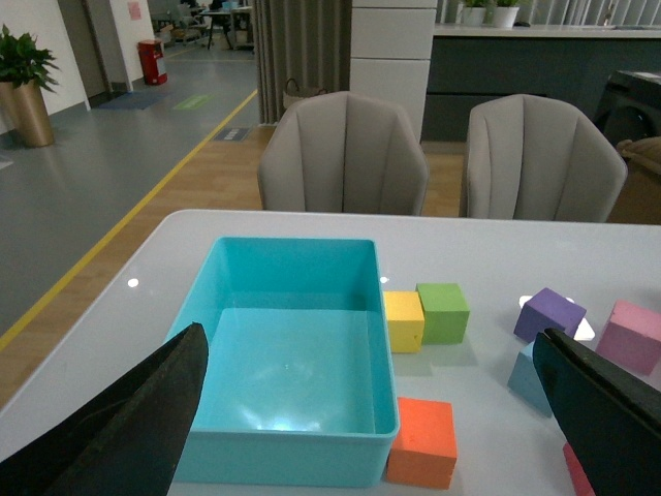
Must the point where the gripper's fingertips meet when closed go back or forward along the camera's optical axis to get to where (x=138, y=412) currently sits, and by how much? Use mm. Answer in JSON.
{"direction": "back", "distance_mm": 30}

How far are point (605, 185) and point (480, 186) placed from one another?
29.7cm

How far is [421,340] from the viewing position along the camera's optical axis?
1.867 ft

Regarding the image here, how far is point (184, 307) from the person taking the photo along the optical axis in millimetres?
489

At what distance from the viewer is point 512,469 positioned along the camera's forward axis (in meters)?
0.43

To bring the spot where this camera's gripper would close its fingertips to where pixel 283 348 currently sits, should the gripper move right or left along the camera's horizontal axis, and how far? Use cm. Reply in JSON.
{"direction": "left", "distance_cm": 7.3}

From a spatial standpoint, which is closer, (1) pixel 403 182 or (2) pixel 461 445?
(2) pixel 461 445

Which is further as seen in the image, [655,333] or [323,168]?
[323,168]

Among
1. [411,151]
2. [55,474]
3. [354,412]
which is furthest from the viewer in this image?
[411,151]

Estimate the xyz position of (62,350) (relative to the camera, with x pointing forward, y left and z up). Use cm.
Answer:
(57.2, 37.5, -13.6)

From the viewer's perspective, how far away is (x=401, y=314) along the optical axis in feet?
1.76

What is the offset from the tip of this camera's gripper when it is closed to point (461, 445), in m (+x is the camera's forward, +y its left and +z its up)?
(0.348, -0.135, -0.189)

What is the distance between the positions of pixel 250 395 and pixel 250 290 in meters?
0.20

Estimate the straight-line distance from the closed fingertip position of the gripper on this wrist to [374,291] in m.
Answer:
0.46

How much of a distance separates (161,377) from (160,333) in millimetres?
574

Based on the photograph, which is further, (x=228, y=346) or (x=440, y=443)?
(x=228, y=346)

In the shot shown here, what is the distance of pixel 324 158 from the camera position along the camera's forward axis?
99.4 centimetres

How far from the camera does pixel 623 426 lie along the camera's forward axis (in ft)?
0.24

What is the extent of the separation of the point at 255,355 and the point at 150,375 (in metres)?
0.50

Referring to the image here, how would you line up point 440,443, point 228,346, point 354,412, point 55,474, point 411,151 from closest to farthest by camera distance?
point 55,474, point 440,443, point 354,412, point 228,346, point 411,151

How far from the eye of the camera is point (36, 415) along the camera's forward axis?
484mm

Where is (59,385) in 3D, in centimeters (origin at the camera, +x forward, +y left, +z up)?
(52.2, 34.6, -16.9)

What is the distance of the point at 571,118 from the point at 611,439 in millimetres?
1098

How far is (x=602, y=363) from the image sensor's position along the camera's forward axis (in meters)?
0.08

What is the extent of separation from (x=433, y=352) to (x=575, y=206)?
2.211 ft

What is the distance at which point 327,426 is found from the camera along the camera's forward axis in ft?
1.53

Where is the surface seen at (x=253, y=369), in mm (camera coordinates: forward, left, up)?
(539, 100, -151)
